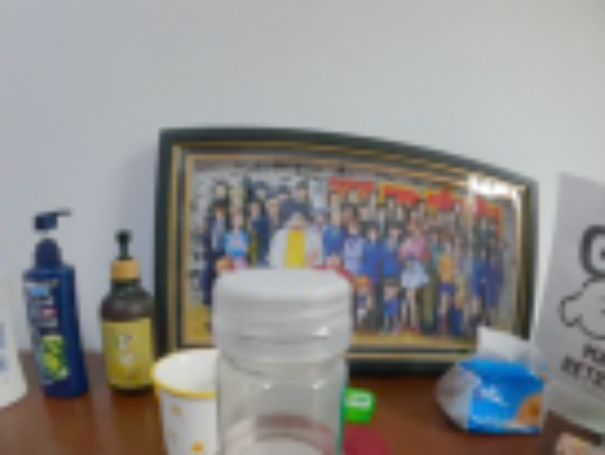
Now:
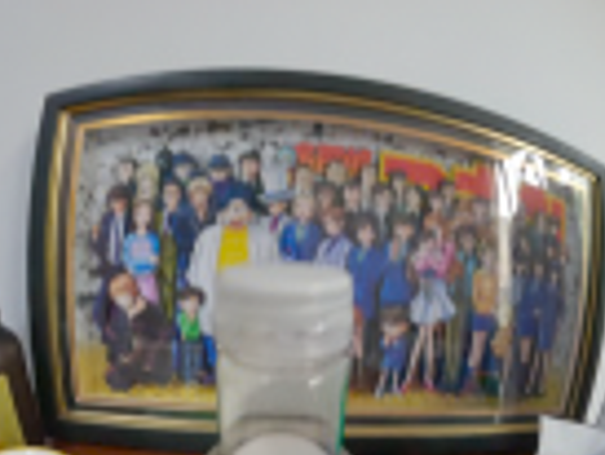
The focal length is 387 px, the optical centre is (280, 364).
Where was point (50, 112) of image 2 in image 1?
[166, 144]
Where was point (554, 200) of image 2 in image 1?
[494, 207]
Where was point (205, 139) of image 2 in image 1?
[272, 172]
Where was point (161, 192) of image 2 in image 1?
[247, 205]
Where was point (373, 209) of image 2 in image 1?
[376, 219]
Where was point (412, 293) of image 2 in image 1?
[401, 270]
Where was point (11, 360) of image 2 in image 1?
[148, 310]
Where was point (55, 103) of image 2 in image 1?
[168, 138]
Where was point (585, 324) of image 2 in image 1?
[520, 288]
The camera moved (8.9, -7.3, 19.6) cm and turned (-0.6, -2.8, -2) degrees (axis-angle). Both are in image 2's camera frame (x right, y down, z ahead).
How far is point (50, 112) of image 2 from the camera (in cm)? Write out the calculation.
Same point in image 1: (166, 144)
Lens distortion: too large to triangulate
Estimated depth ~ 24.2 cm
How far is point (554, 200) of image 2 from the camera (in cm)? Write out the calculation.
Same point in image 1: (494, 207)
Lens distortion: too large to triangulate
Estimated depth ~ 30.4 cm
